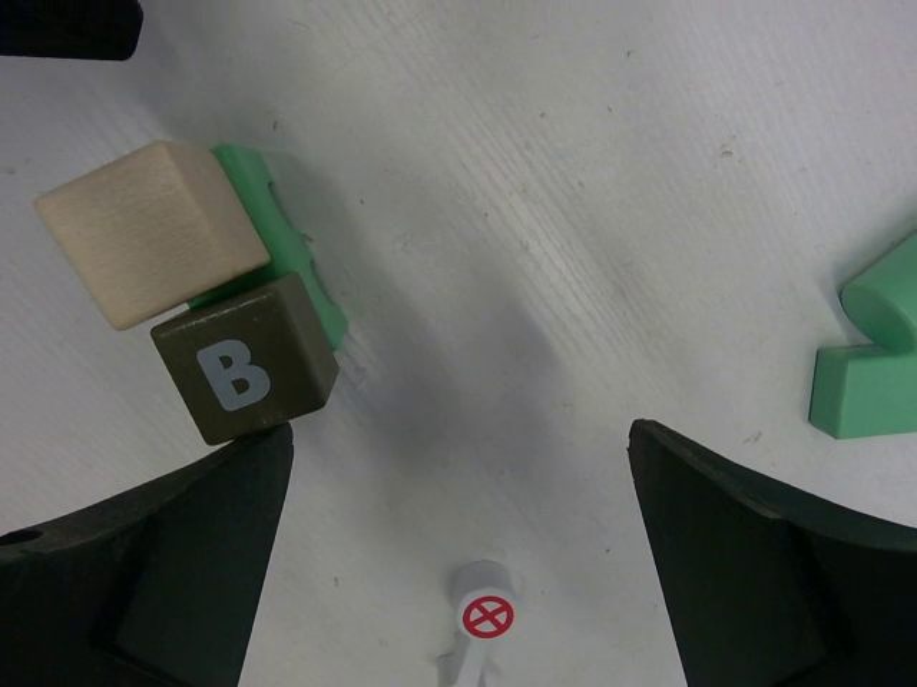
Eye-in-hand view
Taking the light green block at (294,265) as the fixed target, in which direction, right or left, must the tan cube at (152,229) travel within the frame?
Right.
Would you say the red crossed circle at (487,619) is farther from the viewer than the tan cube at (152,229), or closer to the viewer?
Farther.
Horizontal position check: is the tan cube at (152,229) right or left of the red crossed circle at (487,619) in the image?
Left.
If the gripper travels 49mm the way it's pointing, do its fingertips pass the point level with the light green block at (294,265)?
Yes.
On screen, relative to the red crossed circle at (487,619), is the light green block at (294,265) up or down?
Up.
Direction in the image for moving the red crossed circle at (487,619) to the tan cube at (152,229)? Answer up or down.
Up.
